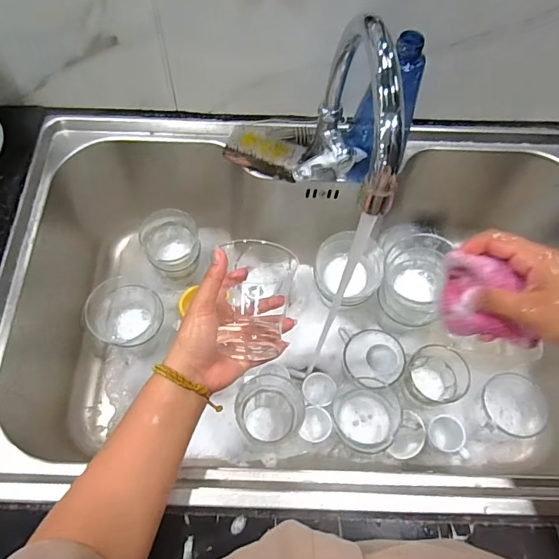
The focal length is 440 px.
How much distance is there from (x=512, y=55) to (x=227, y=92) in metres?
0.349

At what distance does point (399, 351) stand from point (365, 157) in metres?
0.276

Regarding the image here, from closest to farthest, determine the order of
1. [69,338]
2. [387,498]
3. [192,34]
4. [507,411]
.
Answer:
[387,498]
[192,34]
[69,338]
[507,411]

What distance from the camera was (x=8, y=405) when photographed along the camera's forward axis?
1.491ft

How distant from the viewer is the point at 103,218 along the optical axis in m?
0.670

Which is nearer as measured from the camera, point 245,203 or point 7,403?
point 7,403

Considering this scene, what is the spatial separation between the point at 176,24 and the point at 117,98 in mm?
144

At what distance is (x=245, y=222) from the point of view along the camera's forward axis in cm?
72.1

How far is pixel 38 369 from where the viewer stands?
1.698ft

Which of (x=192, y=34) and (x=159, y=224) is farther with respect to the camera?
(x=159, y=224)

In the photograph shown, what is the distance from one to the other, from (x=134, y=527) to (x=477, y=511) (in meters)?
0.316

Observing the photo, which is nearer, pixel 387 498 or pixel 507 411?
pixel 387 498

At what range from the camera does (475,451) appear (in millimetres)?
636

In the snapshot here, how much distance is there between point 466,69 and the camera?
56.4 cm

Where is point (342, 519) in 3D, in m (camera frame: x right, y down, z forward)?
(0.058, 0.226, 0.404)

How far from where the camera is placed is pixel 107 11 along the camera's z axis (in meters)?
0.501

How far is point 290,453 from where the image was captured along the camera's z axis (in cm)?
62.7

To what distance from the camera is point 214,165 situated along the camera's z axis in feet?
2.170

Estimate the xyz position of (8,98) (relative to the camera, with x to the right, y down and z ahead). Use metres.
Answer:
(-0.369, -0.243, 0.588)

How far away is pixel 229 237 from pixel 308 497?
0.465 m

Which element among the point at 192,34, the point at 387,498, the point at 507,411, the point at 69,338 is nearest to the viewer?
the point at 387,498

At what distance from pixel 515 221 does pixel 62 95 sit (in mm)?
701

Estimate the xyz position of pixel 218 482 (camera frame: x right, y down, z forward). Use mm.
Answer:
(-60, 198, 414)
